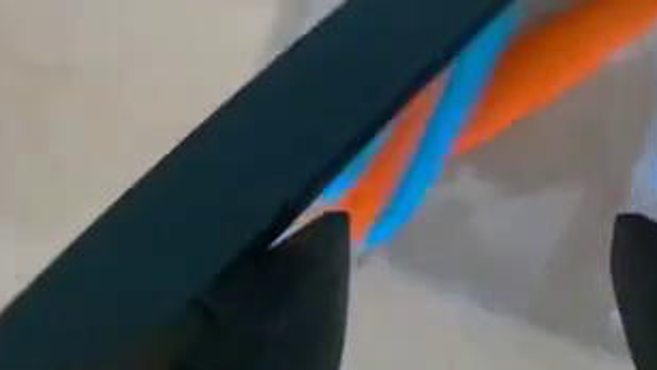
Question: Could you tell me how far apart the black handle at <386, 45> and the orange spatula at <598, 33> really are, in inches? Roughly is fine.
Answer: Somewhere around 3 inches.

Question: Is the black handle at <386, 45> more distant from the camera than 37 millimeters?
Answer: yes

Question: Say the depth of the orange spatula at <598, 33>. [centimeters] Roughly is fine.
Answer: 15 centimeters from the camera.

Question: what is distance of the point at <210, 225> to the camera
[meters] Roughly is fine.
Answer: Depth: 0.08 meters.

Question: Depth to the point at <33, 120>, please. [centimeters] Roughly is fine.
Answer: Approximately 21 centimeters.

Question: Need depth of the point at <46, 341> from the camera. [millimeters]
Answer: Somewhere near 77 millimeters.

